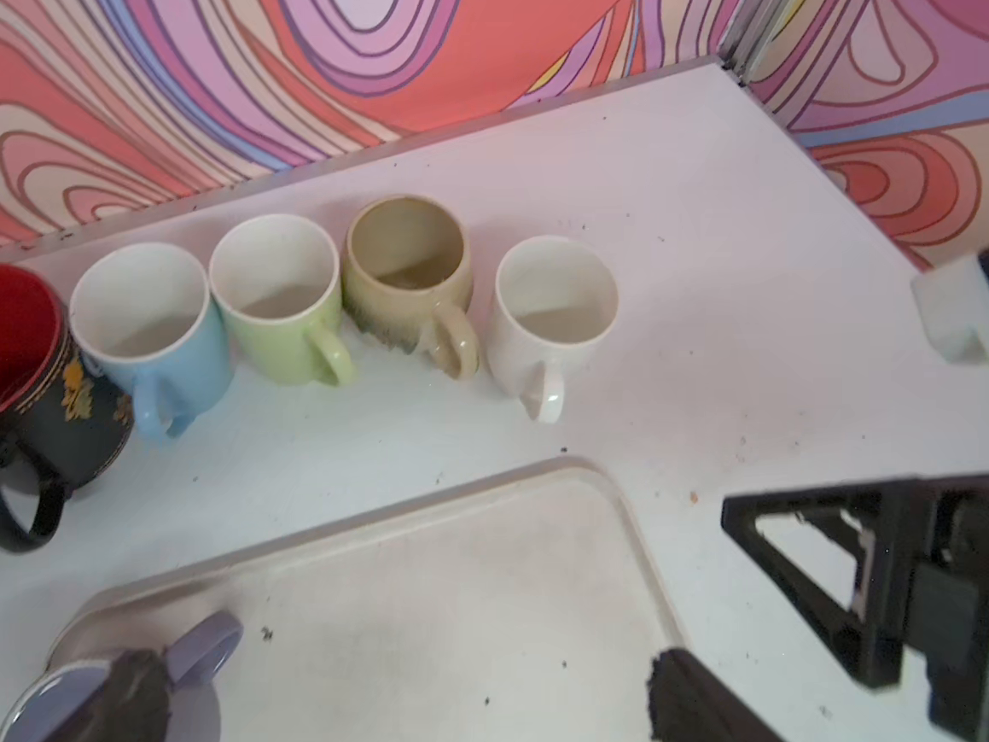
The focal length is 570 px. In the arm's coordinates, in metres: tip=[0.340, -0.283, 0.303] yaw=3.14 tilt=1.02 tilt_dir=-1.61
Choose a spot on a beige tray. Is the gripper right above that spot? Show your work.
Beige tray: at (435, 674)
Where the gripper would land: (376, 729)
Error right in the picture ≈ 0.036 m
Error up in the picture ≈ 0.026 m
Picture right, in the arm's axes = (cos(yaw), sin(yaw)) = (cos(3.14), sin(3.14)) = (-1.000, 0.002)
Picture up, in the arm's axes = (-sin(yaw), cos(yaw)) = (-0.002, -1.000)
Move = error right × picture right + error up × picture up = 0.036 × (-1.000, 0.002) + 0.026 × (-0.002, -1.000) = (-0.036, -0.026) m
New position = tip + move = (0.340, -0.283) + (-0.036, -0.026) = (0.304, -0.309) m
Length of the move = √((-0.036)² + (-0.026)²) = 0.044 m
Lined up (within 0.02 m)? 0.044 ≥ 0.02, so no
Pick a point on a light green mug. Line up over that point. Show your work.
Light green mug: at (276, 269)
Where the gripper would land: (376, 729)
Error right in the picture ≈ -0.075 m
Error up in the picture ≈ 0.257 m
Picture right, in the arm's axes = (cos(yaw), sin(yaw)) = (cos(3.14), sin(3.14)) = (-1.000, 0.002)
Picture up, in the arm's axes = (-sin(yaw), cos(yaw)) = (-0.002, -1.000)
Move = error right × picture right + error up × picture up = -0.075 × (-1.000, 0.002) + 0.257 × (-0.002, -1.000) = (0.074, -0.257) m
New position = tip + move = (0.340, -0.283) + (0.074, -0.257) = (0.414, -0.540) m
Length of the move = √(0.074² + (-0.257)²) = 0.267 m
Lined up already (within 0.02 m)? 0.267 ≥ 0.02, so no
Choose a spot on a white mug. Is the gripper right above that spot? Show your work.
White mug: at (526, 354)
Where the gripper would land: (376, 729)
Error right in the picture ≈ 0.093 m
Error up in the picture ≈ 0.191 m
Picture right, in the arm's axes = (cos(yaw), sin(yaw)) = (cos(3.14), sin(3.14)) = (-1.000, 0.002)
Picture up, in the arm's axes = (-sin(yaw), cos(yaw)) = (-0.002, -1.000)
Move = error right × picture right + error up × picture up = 0.093 × (-1.000, 0.002) + 0.191 × (-0.002, -1.000) = (-0.093, -0.191) m
New position = tip + move = (0.340, -0.283) + (-0.093, -0.191) = (0.247, -0.474) m
Length of the move = √((-0.093)² + (-0.191)²) = 0.212 m
Lined up (within 0.02 m)? 0.212 ≥ 0.02, so no
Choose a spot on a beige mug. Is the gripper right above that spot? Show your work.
Beige mug: at (407, 258)
Where the gripper would land: (376, 729)
Error right in the picture ≈ 0.019 m
Error up in the picture ≈ 0.297 m
Picture right, in the arm's axes = (cos(yaw), sin(yaw)) = (cos(3.14), sin(3.14)) = (-1.000, 0.002)
Picture up, in the arm's axes = (-sin(yaw), cos(yaw)) = (-0.002, -1.000)
Move = error right × picture right + error up × picture up = 0.019 × (-1.000, 0.002) + 0.297 × (-0.002, -1.000) = (-0.020, -0.297) m
New position = tip + move = (0.340, -0.283) + (-0.020, -0.297) = (0.320, -0.580) m
Length of the move = √((-0.020)² + (-0.297)²) = 0.298 m
Lined up (within 0.02 m)? 0.298 ≥ 0.02, so no
